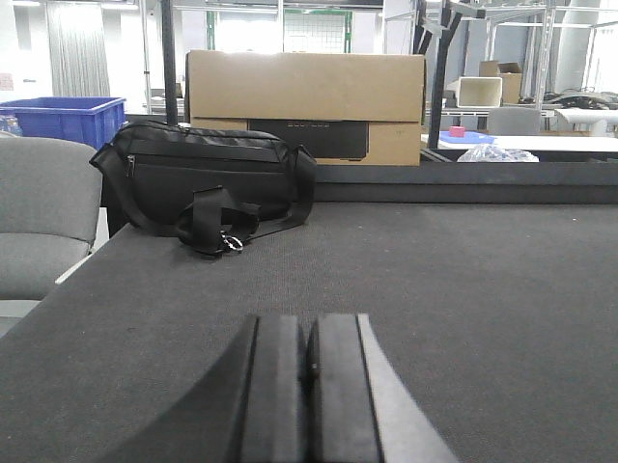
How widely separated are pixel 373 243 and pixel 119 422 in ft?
1.462

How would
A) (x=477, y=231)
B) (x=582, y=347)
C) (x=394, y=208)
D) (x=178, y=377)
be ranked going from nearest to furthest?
(x=178, y=377) → (x=582, y=347) → (x=477, y=231) → (x=394, y=208)

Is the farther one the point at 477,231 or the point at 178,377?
the point at 477,231

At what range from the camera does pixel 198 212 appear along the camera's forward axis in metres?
0.638

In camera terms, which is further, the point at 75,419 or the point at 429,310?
the point at 429,310

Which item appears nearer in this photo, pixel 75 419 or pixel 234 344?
pixel 234 344

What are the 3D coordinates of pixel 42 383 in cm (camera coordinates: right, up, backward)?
(-20.6, -14.0, -38.7)

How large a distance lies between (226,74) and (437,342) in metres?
0.636

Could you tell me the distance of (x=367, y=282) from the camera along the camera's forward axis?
1.880 ft

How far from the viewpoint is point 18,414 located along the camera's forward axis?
35.1 centimetres

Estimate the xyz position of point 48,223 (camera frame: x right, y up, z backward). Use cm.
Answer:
(-58.8, -3.1, -113.8)

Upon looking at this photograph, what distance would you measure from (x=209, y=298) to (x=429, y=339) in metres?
0.236

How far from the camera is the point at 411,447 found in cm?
7.0

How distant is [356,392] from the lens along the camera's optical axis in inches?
3.21

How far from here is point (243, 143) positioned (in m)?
0.789

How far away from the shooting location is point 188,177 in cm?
76.0

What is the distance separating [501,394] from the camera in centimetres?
37.2

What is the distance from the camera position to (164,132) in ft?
2.523

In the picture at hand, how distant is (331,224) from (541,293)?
0.340m

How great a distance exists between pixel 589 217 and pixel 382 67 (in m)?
0.459

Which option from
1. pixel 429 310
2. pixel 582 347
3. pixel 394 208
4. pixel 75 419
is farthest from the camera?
pixel 394 208

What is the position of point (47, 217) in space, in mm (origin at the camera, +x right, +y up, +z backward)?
(-590, -17, -1137)

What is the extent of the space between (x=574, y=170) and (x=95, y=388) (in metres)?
0.909
